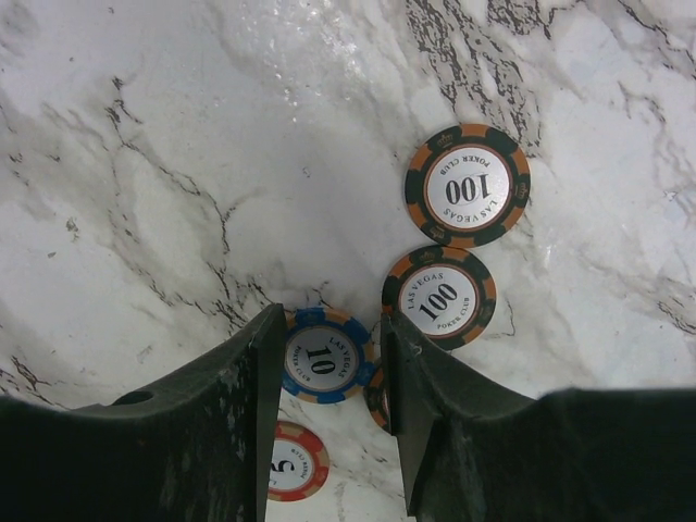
The spot at pixel x=298, y=450 is further than the spot at pixel x=474, y=83 by how much?
1.8 inches.

Distance of the spot at pixel x=496, y=308 relative to the spot at pixel x=641, y=276?
2.0 inches.

Please tell me the depth of the spot at pixel x=649, y=345 as seen from the camera.
6.1 inches.

